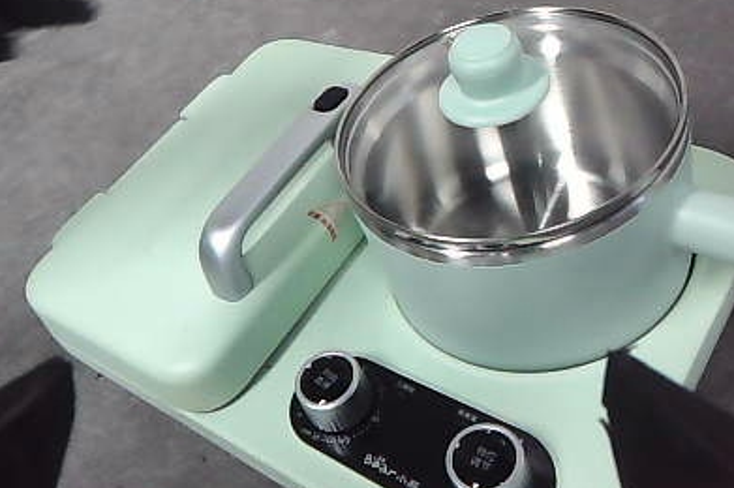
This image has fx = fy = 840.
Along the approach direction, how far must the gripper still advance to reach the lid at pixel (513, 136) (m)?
Roughly 0.240 meters.
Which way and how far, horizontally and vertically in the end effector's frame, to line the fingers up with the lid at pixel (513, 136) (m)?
Go 0.075 meters right and 0.041 meters down.
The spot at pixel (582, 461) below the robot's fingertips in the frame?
Yes.
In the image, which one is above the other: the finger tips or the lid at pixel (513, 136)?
In the image, the lid at pixel (513, 136) is above the finger tips.
